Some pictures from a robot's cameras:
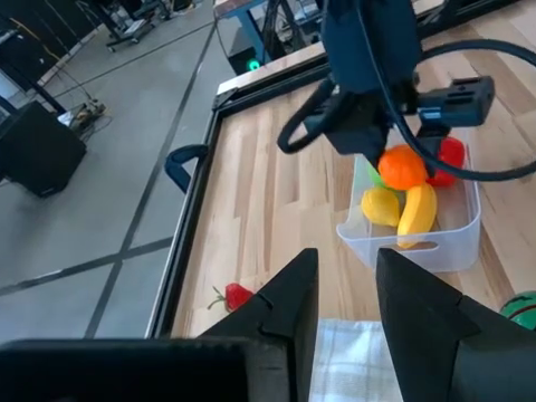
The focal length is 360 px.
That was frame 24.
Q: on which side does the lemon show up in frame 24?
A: Right
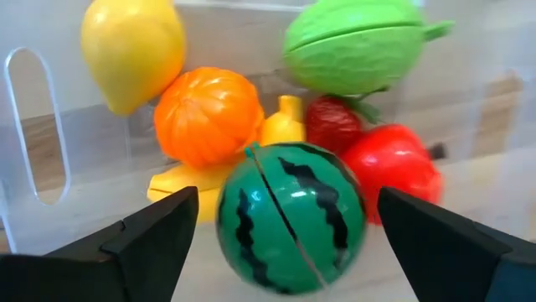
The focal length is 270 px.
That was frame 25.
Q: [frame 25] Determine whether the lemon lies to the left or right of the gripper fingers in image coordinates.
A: Left
